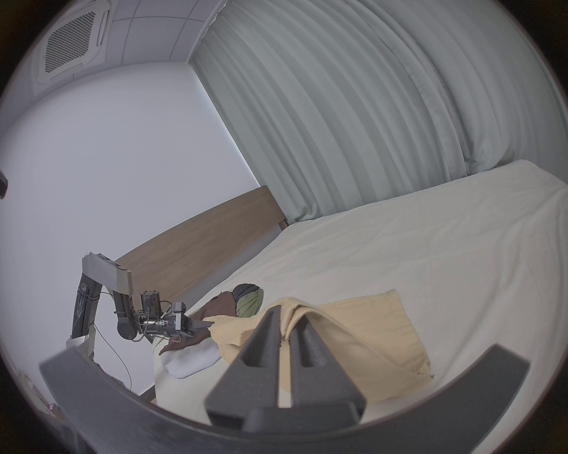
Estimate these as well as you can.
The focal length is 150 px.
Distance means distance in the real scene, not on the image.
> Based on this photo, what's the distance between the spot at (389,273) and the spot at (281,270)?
Around 19.0 inches.
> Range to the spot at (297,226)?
Around 51.5 inches.
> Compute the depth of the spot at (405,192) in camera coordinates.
Around 32.0 inches.
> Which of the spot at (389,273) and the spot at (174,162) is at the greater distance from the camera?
The spot at (174,162).
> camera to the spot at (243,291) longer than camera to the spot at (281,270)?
No.
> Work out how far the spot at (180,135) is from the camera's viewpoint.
Around 41.2 inches.
